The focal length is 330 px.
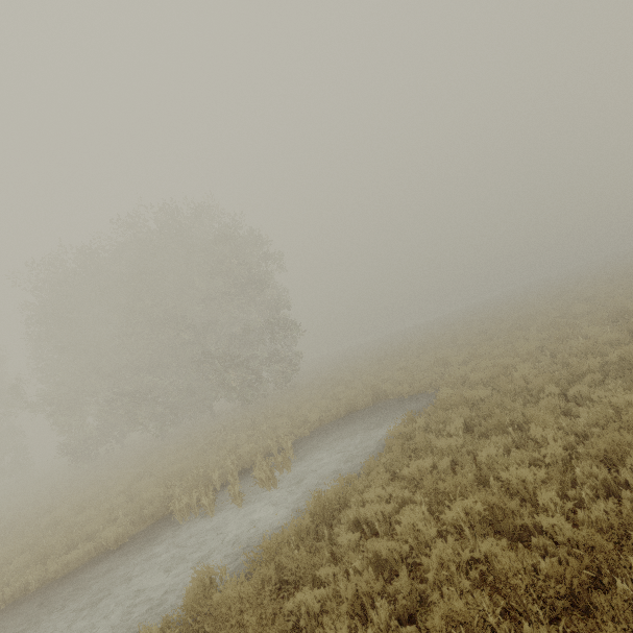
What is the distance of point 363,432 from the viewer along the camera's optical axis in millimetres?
12032

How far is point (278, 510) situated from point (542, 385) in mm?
7508

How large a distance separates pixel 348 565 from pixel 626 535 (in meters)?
3.57

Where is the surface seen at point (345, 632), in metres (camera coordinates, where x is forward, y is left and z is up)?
(3.70, -0.32, -3.46)

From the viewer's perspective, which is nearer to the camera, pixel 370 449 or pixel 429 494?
pixel 429 494

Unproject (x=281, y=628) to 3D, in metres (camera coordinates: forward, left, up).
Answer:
(3.95, 0.42, -3.65)

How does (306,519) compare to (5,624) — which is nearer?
(306,519)

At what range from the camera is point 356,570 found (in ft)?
16.6

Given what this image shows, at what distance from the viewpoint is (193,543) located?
8385 mm

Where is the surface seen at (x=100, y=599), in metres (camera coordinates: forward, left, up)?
(7.41, 4.74, -6.20)

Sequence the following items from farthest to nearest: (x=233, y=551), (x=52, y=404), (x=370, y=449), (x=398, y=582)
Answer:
(x=52, y=404) → (x=370, y=449) → (x=233, y=551) → (x=398, y=582)

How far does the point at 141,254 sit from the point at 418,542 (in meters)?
25.0

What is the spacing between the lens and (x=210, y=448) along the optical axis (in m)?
16.5

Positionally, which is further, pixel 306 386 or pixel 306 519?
pixel 306 386

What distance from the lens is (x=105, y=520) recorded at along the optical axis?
11.1 metres

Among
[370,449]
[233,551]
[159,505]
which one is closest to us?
[233,551]

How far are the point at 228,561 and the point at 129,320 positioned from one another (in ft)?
68.3

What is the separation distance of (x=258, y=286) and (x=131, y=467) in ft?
42.8

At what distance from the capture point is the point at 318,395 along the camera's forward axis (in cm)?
1897

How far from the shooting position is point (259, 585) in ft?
15.4

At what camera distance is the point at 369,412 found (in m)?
14.2

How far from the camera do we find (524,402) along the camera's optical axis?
895 centimetres
